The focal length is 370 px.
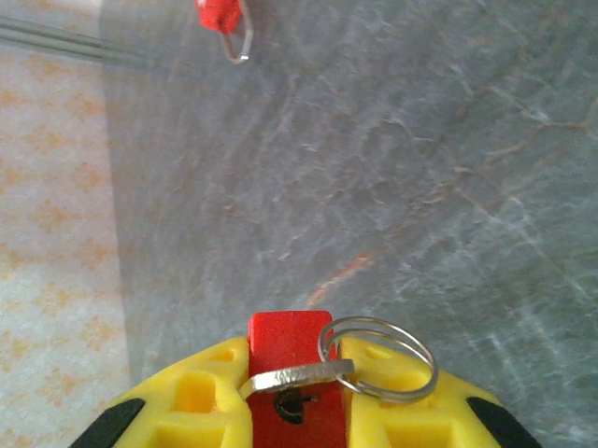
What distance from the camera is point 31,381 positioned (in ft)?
1.862

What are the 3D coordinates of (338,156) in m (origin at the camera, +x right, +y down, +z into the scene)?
(0.015, -0.028, 0.157)

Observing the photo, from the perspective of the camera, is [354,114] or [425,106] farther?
[354,114]

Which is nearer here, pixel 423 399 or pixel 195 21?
pixel 423 399

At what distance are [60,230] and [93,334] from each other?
19.1cm

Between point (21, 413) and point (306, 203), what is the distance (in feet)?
2.120

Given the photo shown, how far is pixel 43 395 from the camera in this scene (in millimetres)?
573

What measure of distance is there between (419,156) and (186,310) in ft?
0.898

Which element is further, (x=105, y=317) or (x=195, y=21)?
(x=105, y=317)

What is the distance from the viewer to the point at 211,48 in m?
0.260

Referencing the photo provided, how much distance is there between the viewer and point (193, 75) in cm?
29.0

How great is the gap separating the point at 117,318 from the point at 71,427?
17.7 cm

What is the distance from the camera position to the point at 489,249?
4.19 inches

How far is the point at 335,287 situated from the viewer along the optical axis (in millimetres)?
163

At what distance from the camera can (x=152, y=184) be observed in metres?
0.405

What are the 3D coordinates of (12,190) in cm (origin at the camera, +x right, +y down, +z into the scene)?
(-48.5, -5.0, 60.5)

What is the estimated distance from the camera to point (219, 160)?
258 mm
